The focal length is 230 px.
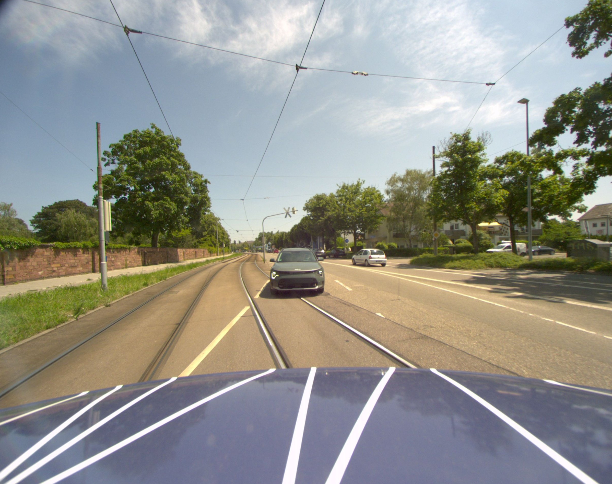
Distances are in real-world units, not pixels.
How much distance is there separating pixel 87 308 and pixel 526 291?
536 inches

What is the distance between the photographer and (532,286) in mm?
8745

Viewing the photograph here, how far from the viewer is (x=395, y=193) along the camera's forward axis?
3490cm

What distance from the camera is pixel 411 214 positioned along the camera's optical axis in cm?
3300

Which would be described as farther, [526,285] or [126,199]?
[126,199]

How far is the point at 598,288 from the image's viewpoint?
27.5 feet

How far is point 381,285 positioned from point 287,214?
18.3 meters

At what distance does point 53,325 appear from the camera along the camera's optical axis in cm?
531

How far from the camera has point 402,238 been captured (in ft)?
133

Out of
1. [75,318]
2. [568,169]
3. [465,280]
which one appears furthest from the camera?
[568,169]

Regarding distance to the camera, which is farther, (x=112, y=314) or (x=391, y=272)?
(x=391, y=272)

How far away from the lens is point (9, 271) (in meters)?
11.5

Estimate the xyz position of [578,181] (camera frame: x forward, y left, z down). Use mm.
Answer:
(11765, -14286, -3147)

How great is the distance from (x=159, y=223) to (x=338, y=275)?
22.8 m

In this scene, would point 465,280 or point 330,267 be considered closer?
point 465,280

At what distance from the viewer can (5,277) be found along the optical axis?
1136cm

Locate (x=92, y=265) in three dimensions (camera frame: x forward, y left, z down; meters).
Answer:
(17.21, 15.25, 1.69)

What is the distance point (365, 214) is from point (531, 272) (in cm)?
2126

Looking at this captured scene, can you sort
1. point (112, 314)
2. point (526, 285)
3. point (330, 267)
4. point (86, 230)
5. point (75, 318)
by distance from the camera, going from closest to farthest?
point (75, 318) → point (112, 314) → point (526, 285) → point (330, 267) → point (86, 230)

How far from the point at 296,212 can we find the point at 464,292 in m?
21.1

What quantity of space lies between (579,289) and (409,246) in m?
27.6

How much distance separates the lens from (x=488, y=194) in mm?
17238

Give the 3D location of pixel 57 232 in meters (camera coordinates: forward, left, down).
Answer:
(62.23, 63.51, -2.25)
